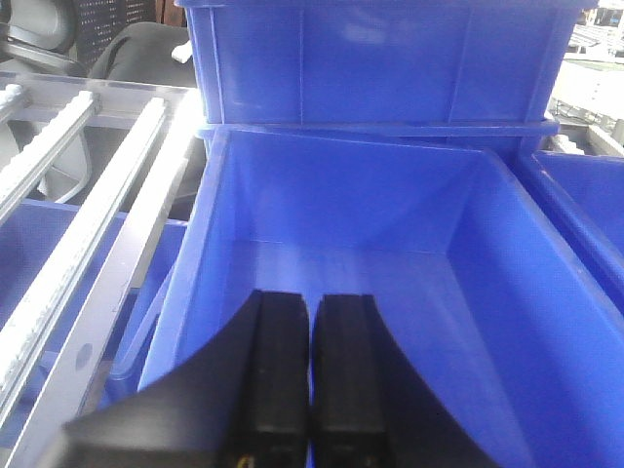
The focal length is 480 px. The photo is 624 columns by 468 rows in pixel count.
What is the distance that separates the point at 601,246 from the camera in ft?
1.473

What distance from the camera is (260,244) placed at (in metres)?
0.667

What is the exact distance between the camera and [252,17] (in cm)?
53.0

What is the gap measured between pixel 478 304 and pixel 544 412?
0.157 meters

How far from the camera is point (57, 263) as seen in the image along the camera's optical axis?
610 mm

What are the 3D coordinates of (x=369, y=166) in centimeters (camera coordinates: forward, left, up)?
(60.9, -8.7, 5.8)

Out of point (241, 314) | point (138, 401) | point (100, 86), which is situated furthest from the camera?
point (100, 86)

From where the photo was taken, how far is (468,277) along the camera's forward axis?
1.991 ft

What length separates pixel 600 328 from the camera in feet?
1.233

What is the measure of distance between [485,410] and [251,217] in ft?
1.167

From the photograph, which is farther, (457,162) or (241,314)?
(457,162)

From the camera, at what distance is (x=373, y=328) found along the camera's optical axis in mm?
101

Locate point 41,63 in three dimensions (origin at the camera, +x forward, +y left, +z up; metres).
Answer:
(1.047, 0.558, 0.320)

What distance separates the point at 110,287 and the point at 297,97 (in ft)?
1.017

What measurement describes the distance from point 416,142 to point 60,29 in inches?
33.49

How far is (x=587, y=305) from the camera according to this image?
1.284ft

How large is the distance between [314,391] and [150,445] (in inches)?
1.22

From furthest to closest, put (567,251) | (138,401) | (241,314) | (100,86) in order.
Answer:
(100,86)
(567,251)
(241,314)
(138,401)

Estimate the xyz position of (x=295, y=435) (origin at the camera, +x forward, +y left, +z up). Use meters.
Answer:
(0.075, 0.001, -0.034)

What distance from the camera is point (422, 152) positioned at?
59.7cm

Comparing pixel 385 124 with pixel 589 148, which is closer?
pixel 385 124

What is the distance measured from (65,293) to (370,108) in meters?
0.433

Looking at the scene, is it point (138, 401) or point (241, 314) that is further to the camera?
point (241, 314)
